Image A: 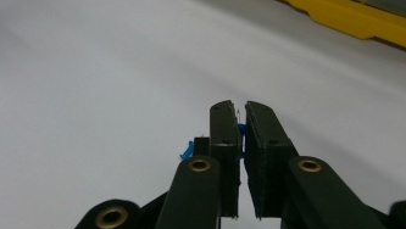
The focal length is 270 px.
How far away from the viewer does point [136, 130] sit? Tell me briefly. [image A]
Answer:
Close to 199 millimetres.
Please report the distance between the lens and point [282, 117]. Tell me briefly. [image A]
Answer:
194 millimetres from the camera.
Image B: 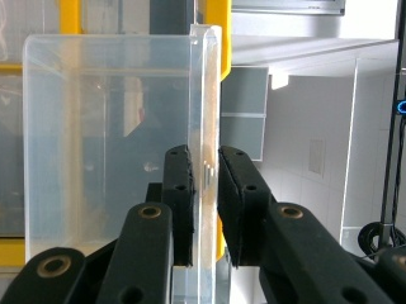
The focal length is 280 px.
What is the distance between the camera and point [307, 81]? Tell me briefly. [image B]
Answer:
Roughly 2435 millimetres from the viewpoint.
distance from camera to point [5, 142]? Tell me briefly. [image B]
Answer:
Roughly 179 millimetres.
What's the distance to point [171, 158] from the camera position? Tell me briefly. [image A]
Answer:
183 millimetres.
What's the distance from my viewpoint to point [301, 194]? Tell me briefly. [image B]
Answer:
Roughly 2618 millimetres.
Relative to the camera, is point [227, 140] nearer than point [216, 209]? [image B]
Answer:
no
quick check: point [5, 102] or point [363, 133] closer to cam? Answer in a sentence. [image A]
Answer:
Pretty sure it's point [363, 133].
